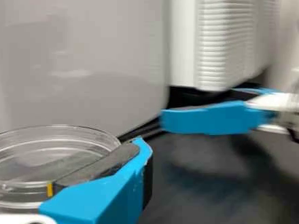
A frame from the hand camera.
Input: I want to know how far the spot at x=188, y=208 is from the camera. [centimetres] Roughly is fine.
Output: Roughly 24 cm.
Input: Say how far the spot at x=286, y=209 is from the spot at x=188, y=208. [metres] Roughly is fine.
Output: They're about 0.07 m apart.
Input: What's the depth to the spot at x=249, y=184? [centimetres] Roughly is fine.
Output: I'd estimate 27 cm.
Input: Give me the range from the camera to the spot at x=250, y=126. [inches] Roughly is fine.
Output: 11 in.
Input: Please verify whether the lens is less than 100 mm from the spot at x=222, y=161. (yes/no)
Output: no
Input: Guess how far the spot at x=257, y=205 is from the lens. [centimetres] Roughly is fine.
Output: It's roughly 24 cm from the lens.
